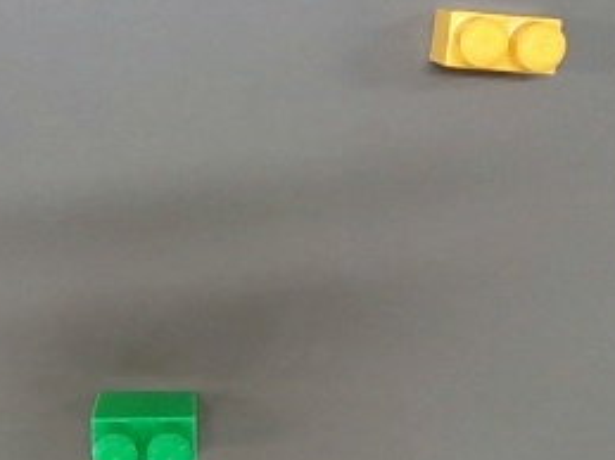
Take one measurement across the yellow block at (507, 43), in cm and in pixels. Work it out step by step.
True size ≈ 7.3 cm
Endpoints: (432, 37), (567, 48)
Size in pixels = √((567 − 432)² + (48 − 37)²) = 135 px
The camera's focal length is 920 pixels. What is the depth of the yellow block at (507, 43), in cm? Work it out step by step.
Depth = focal length × true size ÷ size in pixels = 920 × 7.3 ÷ 135 = 49.7 cm
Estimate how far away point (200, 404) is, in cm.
58.7
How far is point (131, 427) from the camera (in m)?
0.548
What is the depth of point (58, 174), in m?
0.558
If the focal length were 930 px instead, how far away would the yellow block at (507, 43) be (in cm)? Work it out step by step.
Depth = focal length × true size ÷ size in pixels = 930 × 7.3 ÷ 135 = 50.3 cm
